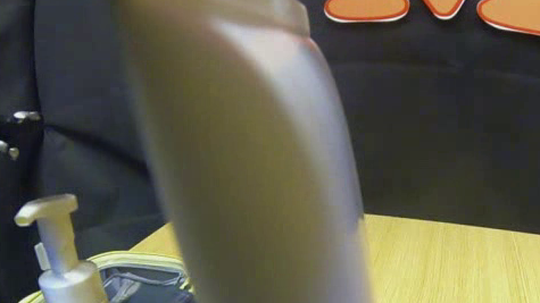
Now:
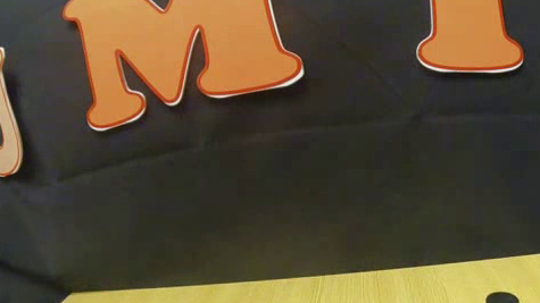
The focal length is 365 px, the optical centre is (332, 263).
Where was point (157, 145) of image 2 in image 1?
[403, 54]
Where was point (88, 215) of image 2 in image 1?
hidden
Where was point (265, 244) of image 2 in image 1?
[487, 187]
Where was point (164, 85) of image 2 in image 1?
out of view
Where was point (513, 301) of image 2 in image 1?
out of view
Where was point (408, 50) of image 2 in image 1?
out of view
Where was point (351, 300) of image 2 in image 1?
out of view
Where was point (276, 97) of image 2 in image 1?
out of view
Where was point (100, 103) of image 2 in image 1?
out of view
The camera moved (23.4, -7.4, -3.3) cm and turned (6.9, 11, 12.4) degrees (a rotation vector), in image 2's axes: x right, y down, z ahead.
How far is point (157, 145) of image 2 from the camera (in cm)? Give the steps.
In image 1: (403, 54)
Lens distortion: too large to triangulate
Estimated depth ≈ 50.5 cm
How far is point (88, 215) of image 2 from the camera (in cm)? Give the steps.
In image 1: hidden, so can't triangulate
Estimated depth ≈ 59.0 cm
